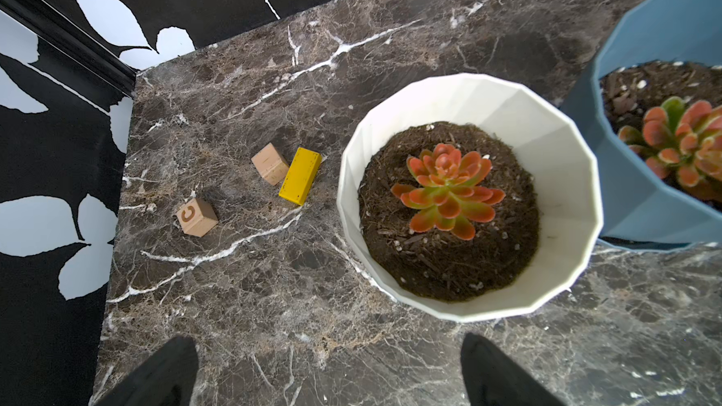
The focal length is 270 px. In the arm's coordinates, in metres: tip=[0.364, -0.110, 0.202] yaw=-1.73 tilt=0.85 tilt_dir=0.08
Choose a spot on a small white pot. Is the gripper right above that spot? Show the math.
Small white pot: at (498, 104)
Where the gripper would land: (376, 316)
Gap right in the image ≈ 0.097 m
Gap up in the image ≈ 0.126 m
Image right, in the arm's axes = (cos(yaw), sin(yaw)) = (cos(-1.73), sin(-1.73)) = (-0.159, -0.987)
Image up, in the arm's axes = (-sin(yaw), cos(yaw)) = (0.987, -0.159)
Move = gap right × image right + gap up × image up = 0.097 × (-0.159, -0.987) + 0.126 × (0.987, -0.159) = (0.109, -0.116) m
New position = tip + move = (0.364, -0.110) + (0.109, -0.116) = (0.473, -0.226) m
Length of the move = √(0.109² + (-0.116)²) = 0.159 m
Lined up (within 0.02 m)? 0.159 ≥ 0.02, so no
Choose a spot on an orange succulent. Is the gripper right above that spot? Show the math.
Orange succulent: at (452, 201)
Where the gripper would land: (376, 316)
Gap right in the image ≈ 0.061 m
Gap up in the image ≈ 0.068 m
Image right, in the arm's axes = (cos(yaw), sin(yaw)) = (cos(-1.73), sin(-1.73)) = (-0.159, -0.987)
Image up, in the arm's axes = (-sin(yaw), cos(yaw)) = (0.987, -0.159)
Move = gap right × image right + gap up × image up = 0.061 × (-0.159, -0.987) + 0.068 × (0.987, -0.159) = (0.057, -0.071) m
New position = tip + move = (0.364, -0.110) + (0.057, -0.071) = (0.421, -0.181) m
Length of the move = √(0.057² + (-0.071)²) = 0.091 m
Lined up (within 0.02 m)? 0.091 ≥ 0.02, so no
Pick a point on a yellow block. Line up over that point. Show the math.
Yellow block: at (299, 177)
Where the gripper would land: (376, 316)
Gap right in the image ≈ -0.076 m
Gap up in the image ≈ 0.136 m
Image right, in the arm's axes = (cos(yaw), sin(yaw)) = (cos(-1.73), sin(-1.73)) = (-0.159, -0.987)
Image up, in the arm's axes = (-sin(yaw), cos(yaw)) = (0.987, -0.159)
Move = gap right × image right + gap up × image up = -0.076 × (-0.159, -0.987) + 0.136 × (0.987, -0.159) = (0.146, 0.053) m
New position = tip + move = (0.364, -0.110) + (0.146, 0.053) = (0.510, -0.057) m
Length of the move = √(0.146² + 0.053²) = 0.155 m
Lined up before moving (within 0.02 m)? 0.155 ≥ 0.02, so no
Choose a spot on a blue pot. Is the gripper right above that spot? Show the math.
Blue pot: at (639, 212)
Where the gripper would land: (376, 316)
Gap right in the image ≈ 0.160 m
Gap up in the image ≈ 0.057 m
Image right, in the arm's axes = (cos(yaw), sin(yaw)) = (cos(-1.73), sin(-1.73)) = (-0.159, -0.987)
Image up, in the arm's axes = (-sin(yaw), cos(yaw)) = (0.987, -0.159)
Move = gap right × image right + gap up × image up = 0.160 × (-0.159, -0.987) + 0.057 × (0.987, -0.159) = (0.031, -0.167) m
New position = tip + move = (0.364, -0.110) + (0.031, -0.167) = (0.395, -0.277) m
Length of the move = √(0.031² + (-0.167)²) = 0.170 m
Lined up (within 0.02 m)? 0.170 ≥ 0.02, so no
